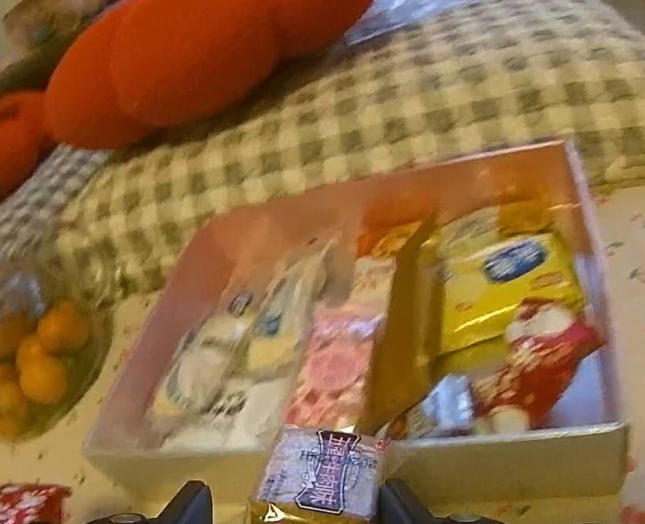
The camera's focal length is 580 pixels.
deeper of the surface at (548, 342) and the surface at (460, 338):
the surface at (460, 338)
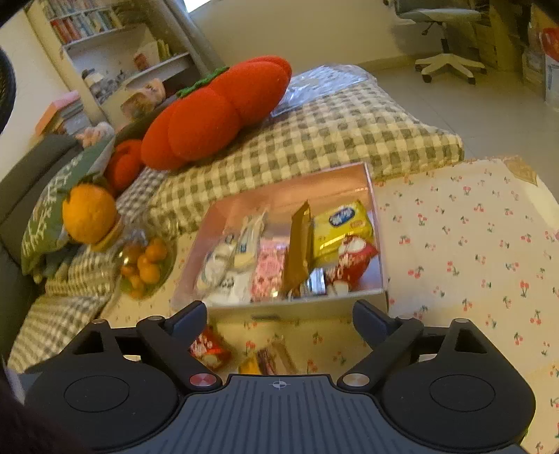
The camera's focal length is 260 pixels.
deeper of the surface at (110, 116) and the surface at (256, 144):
the surface at (110, 116)
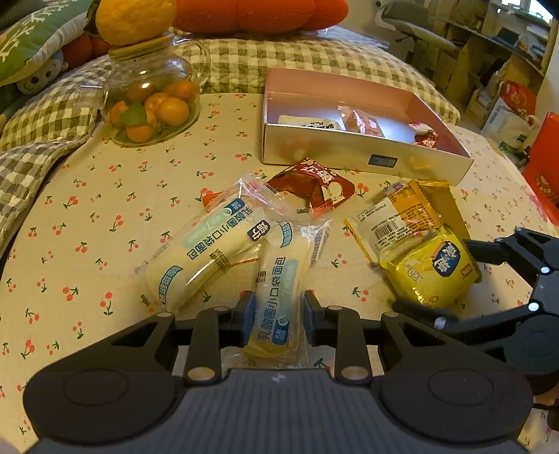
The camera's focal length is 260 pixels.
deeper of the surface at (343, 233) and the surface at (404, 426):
the surface at (343, 233)
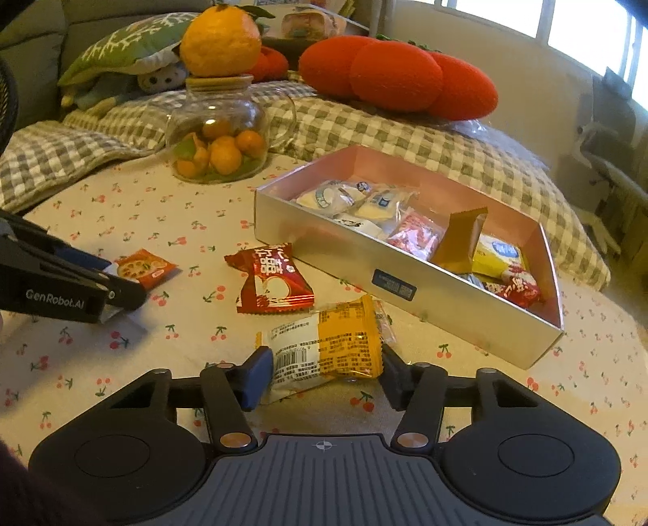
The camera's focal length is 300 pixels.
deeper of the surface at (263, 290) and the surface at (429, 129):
the surface at (429, 129)
